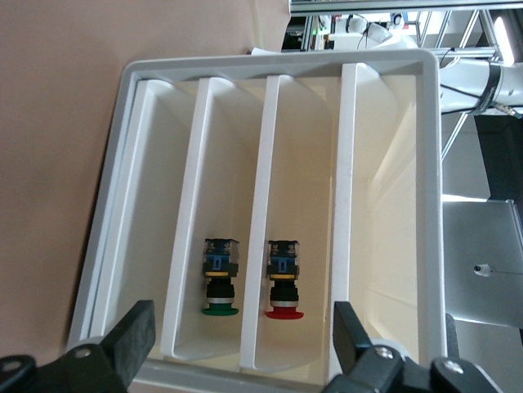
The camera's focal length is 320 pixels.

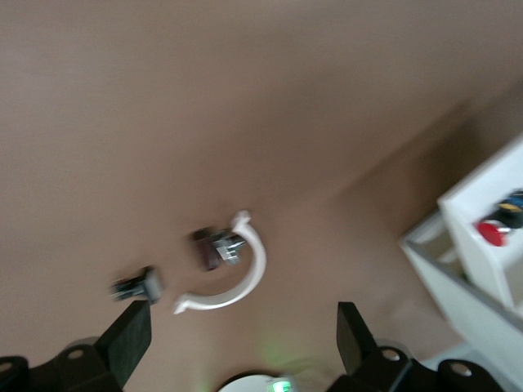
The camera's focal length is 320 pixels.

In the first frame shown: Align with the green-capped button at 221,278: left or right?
Should be left.

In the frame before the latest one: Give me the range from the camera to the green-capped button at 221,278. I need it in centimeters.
Around 32.0 cm.

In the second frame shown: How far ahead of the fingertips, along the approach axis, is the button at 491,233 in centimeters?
24.2 cm.

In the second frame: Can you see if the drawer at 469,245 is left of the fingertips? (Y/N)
N.

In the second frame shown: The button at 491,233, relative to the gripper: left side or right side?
Right, I think.

